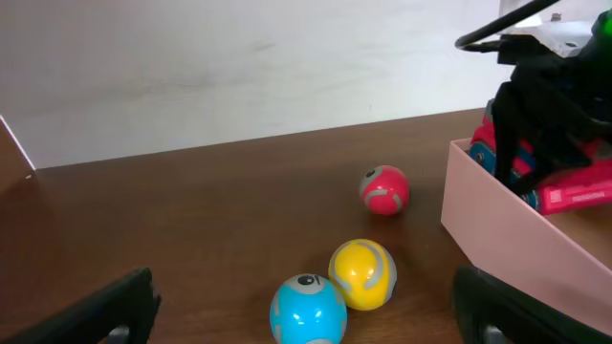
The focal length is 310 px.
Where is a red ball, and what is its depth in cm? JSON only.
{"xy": [383, 187], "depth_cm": 34.9}
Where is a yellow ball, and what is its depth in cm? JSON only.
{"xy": [361, 264], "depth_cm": 25.0}
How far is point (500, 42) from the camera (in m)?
0.25
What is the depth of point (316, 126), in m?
0.62
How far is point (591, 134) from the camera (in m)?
0.16
